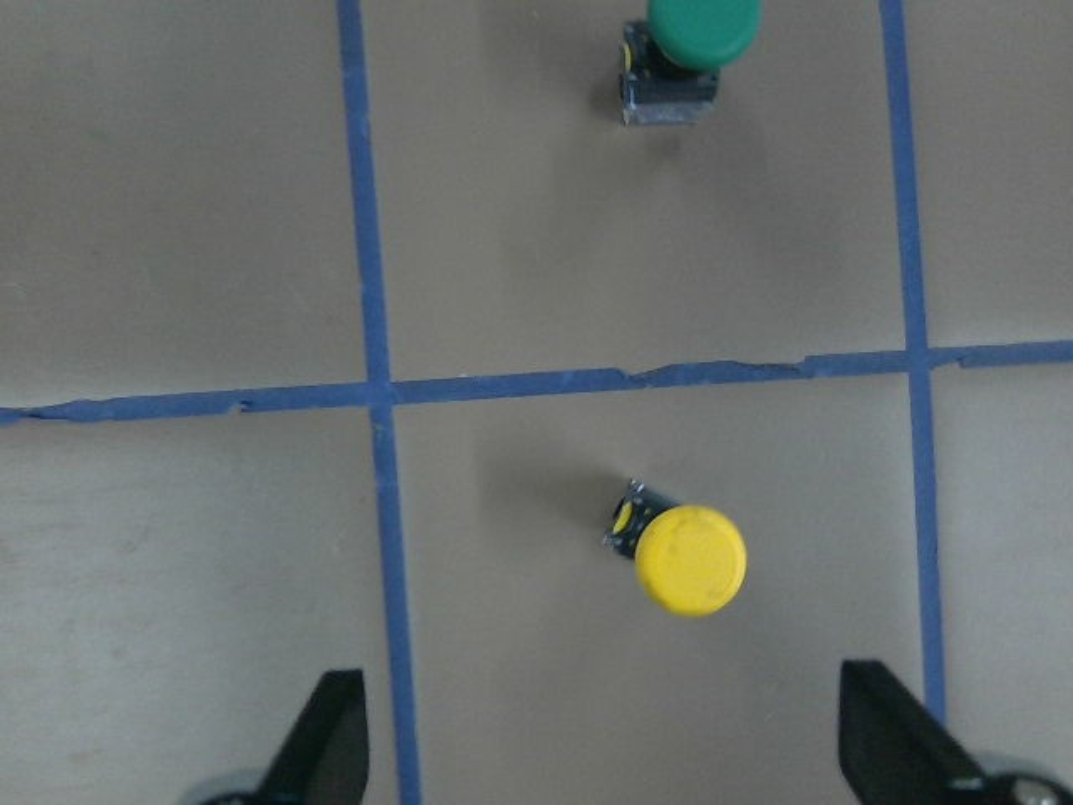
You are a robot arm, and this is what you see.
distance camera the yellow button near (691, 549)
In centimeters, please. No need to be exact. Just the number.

27

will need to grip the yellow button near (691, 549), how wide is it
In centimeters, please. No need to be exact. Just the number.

4

